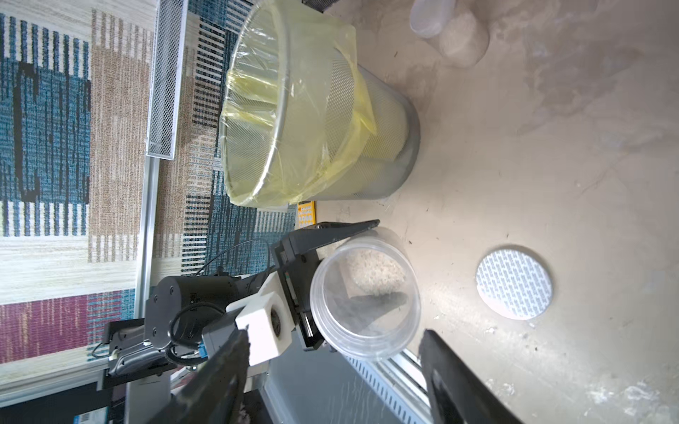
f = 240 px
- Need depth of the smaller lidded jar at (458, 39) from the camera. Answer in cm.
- 32cm.
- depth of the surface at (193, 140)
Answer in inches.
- 26in.
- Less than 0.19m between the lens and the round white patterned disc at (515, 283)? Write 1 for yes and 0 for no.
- 0
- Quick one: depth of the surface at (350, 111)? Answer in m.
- 0.30m.
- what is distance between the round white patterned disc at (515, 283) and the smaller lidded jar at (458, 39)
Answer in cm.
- 31cm.
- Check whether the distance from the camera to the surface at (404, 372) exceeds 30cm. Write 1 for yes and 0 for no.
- 1
